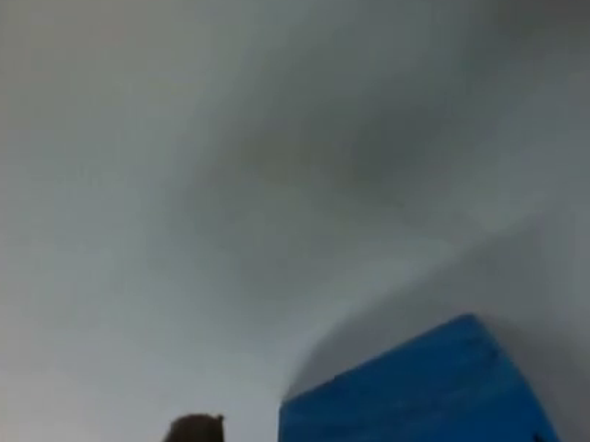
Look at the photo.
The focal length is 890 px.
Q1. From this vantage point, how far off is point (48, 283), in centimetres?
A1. ~19.2 centimetres

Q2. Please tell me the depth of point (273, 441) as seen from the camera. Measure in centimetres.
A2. ~19.6 centimetres

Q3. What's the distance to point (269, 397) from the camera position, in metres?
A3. ~0.195 metres

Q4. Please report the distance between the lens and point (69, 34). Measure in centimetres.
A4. ~18.6 centimetres

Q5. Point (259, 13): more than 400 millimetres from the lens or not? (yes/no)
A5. No

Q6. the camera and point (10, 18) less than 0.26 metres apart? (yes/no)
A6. Yes

